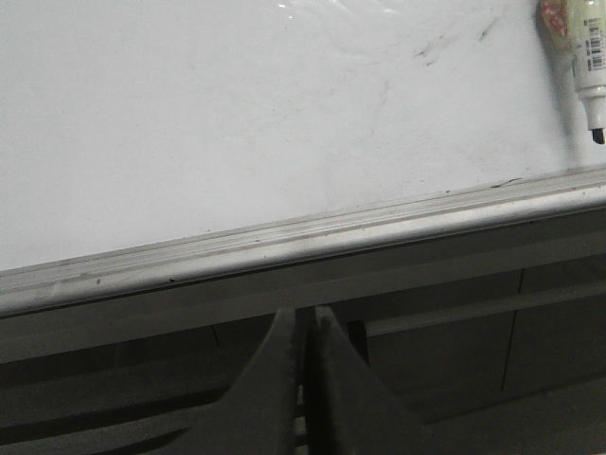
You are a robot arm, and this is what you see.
If the gripper were to line up with the white marker, would it shift left or right? Answer: Right.
How far ahead of your fingertips is the white marker, counting only the way the gripper faces? Answer: ~12.3 cm.
Which way, up or down in the wrist camera picture, should the jaws move so they point straight at the white marker? Answer: Up.
